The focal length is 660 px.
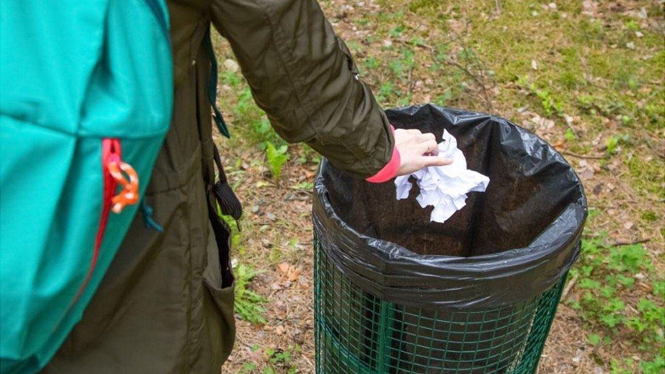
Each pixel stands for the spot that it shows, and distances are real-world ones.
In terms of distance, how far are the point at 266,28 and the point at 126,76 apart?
25 centimetres

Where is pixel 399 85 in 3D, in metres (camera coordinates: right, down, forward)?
(0.39, -0.59, 3.82)

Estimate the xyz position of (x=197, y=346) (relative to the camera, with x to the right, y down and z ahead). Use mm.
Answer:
(-282, 332, 1379)

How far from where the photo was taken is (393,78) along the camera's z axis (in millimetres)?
3859

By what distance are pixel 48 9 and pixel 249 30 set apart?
0.30 meters

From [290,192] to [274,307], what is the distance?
0.69 metres

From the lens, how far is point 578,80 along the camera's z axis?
3.87m

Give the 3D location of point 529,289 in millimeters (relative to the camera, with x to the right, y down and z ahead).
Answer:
(471, 245, 1587)

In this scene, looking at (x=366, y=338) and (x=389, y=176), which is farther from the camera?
(x=366, y=338)

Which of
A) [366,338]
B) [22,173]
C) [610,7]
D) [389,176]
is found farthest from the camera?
[610,7]

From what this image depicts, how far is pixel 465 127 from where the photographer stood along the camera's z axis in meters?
2.16

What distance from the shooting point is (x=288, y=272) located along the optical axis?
2867mm

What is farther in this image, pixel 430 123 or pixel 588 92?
pixel 588 92

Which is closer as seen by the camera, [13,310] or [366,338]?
[13,310]

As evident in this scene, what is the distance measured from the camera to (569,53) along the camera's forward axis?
13.4ft

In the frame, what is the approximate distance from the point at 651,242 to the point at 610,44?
5.58 feet

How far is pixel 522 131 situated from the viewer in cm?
207

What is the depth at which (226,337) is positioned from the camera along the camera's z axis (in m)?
1.58

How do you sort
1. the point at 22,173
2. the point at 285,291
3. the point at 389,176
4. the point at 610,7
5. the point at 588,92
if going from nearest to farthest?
the point at 22,173, the point at 389,176, the point at 285,291, the point at 588,92, the point at 610,7

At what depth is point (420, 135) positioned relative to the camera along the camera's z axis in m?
1.58

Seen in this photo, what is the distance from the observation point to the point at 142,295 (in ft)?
4.07

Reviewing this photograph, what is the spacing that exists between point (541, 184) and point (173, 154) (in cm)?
128

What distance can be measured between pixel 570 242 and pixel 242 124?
7.59ft
